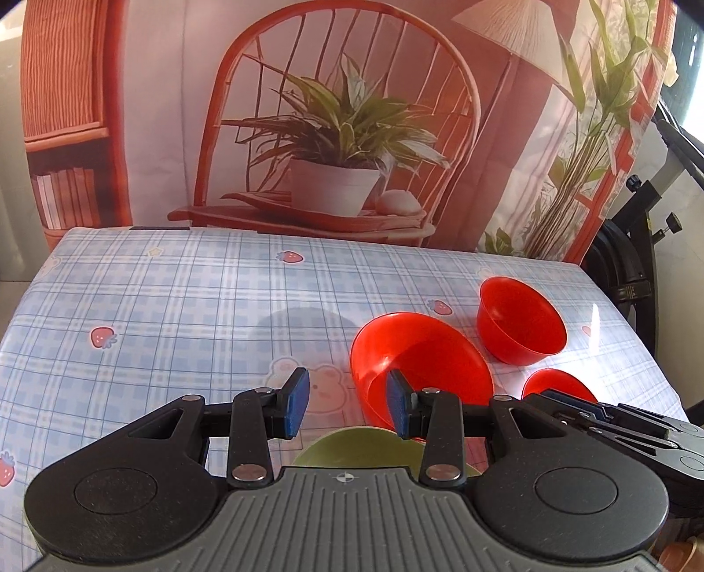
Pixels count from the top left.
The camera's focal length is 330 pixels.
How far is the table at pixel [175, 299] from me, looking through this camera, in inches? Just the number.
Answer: 11.3
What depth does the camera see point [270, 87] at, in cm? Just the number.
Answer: 35.2
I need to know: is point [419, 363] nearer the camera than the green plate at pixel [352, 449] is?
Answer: No.
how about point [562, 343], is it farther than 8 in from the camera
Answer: Yes.
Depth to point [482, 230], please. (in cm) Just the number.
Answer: 61.6
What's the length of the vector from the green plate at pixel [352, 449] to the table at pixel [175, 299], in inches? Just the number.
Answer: 8.5
